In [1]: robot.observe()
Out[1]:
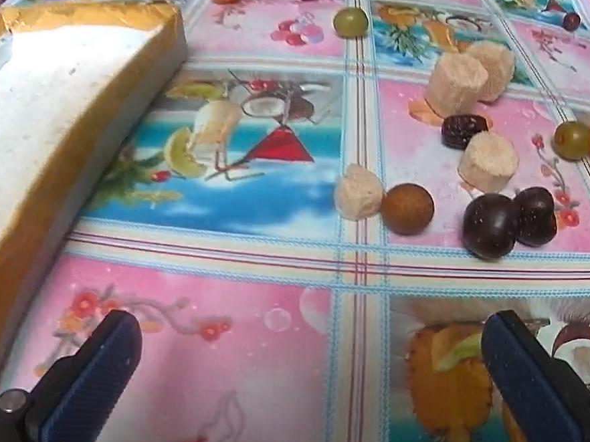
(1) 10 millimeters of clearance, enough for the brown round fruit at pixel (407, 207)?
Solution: No.
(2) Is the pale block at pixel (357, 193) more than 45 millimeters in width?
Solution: No.
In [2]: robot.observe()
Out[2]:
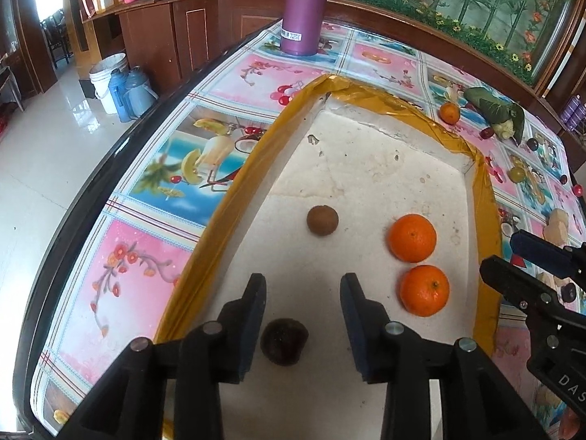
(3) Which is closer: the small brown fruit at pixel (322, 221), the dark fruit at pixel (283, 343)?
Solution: The dark fruit.
